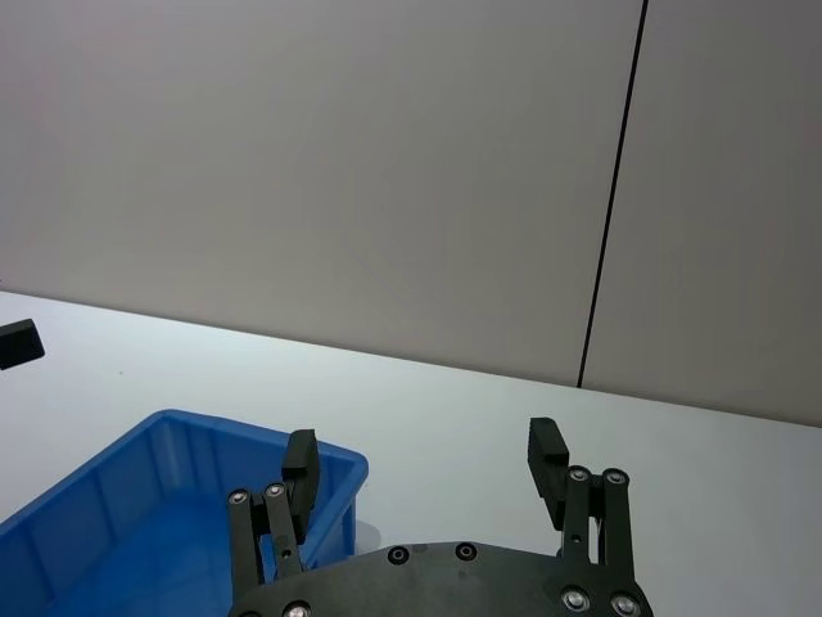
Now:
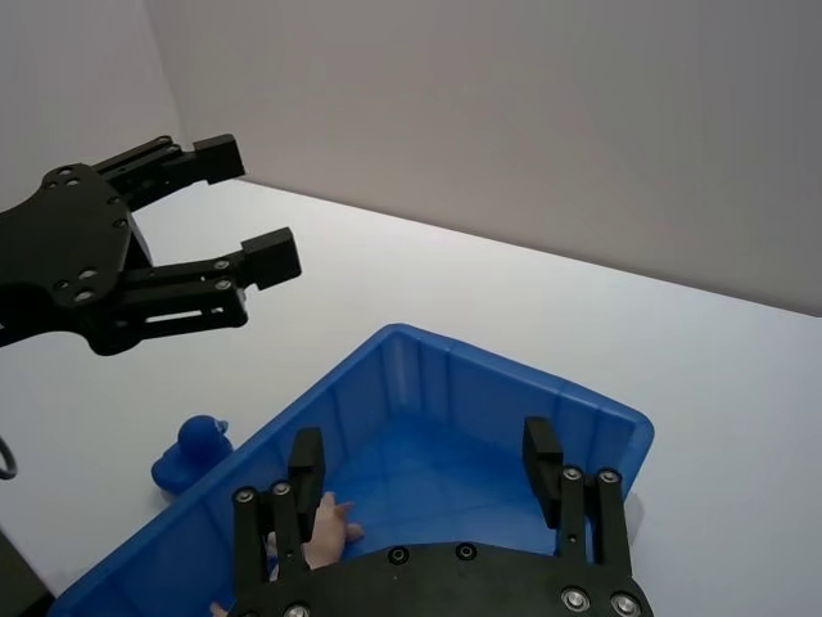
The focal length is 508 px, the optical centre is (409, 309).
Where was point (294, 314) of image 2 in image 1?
[71, 419]
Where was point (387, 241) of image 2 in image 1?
[176, 344]
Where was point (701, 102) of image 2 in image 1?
[416, 224]
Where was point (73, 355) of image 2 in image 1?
out of view
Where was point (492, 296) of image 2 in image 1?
[272, 385]
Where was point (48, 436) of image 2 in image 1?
out of view
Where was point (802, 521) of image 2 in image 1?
[492, 524]
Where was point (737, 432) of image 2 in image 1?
[456, 468]
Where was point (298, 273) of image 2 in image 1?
[41, 354]
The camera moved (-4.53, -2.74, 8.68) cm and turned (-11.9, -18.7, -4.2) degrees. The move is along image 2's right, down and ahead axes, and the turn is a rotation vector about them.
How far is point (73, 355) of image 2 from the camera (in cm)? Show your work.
Same point in image 1: out of view, so can't triangulate
Depth by eye ≈ 46.4 cm
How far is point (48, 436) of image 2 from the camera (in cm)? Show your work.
Same point in image 1: out of view, so can't triangulate
Depth by eye ≈ 39.2 cm
